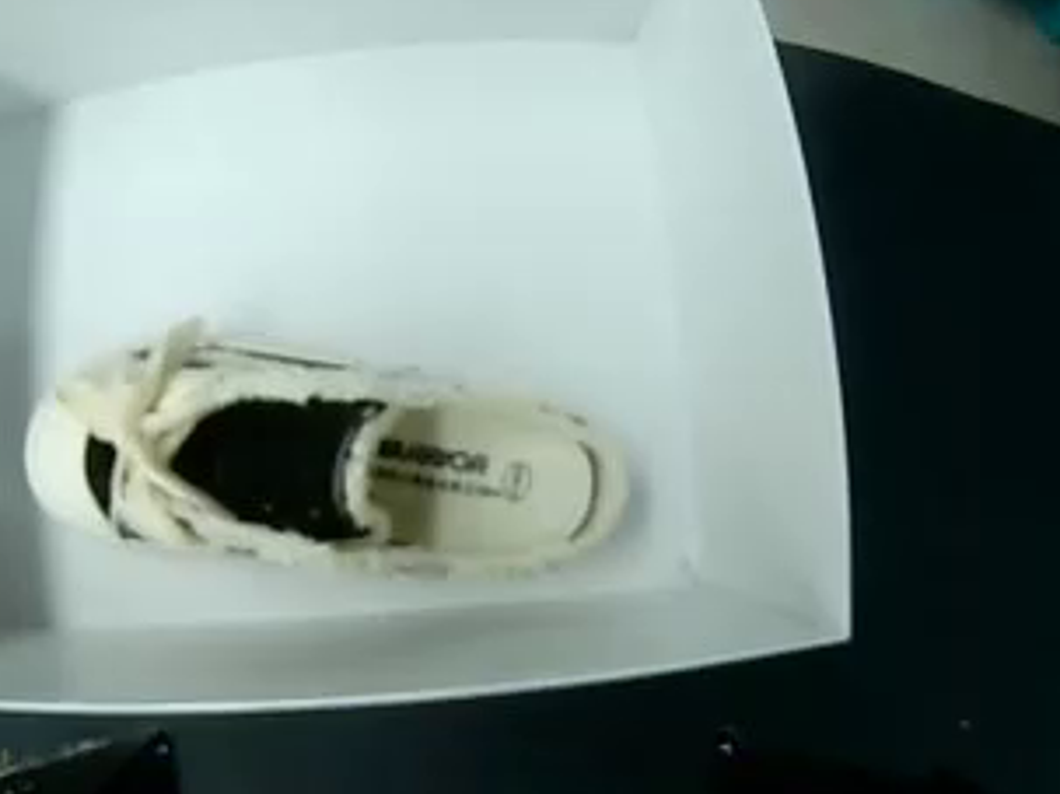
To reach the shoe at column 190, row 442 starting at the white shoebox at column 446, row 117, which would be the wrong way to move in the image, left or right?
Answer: Right.
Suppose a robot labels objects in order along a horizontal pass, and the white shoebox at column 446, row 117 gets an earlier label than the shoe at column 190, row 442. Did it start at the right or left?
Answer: Right.
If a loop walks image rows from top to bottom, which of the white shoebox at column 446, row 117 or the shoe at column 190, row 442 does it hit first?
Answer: The white shoebox.
